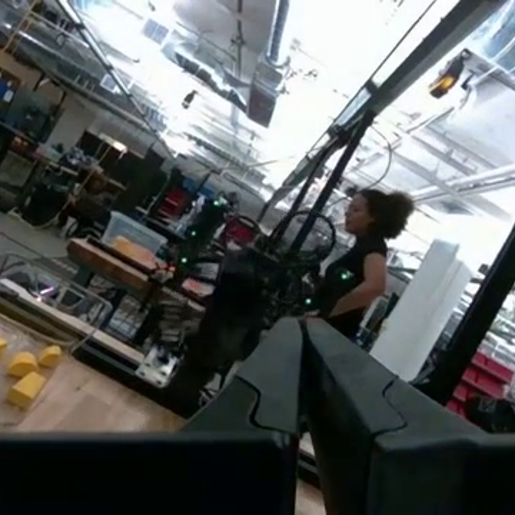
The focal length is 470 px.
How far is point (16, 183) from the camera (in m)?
4.826
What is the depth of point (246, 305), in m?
0.583
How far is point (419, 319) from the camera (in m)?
4.735
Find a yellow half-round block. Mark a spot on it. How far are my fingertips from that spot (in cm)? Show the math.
Where the fingertips would meet: pixel (305, 342), depth ≈ 11.0 cm
Yellow half-round block: pixel (25, 391), depth ≈ 50.4 cm
Forward = object depth - fingertip depth = 50.4 - 11.0 = 39.4 cm
Right of the fingertips ≈ -27.0 cm
Down from the fingertips ≈ 12.3 cm
Total distance = √(forward² + right² + down²) = √(39.4² + (-27.0)² + 12.3²) = 49.3 cm
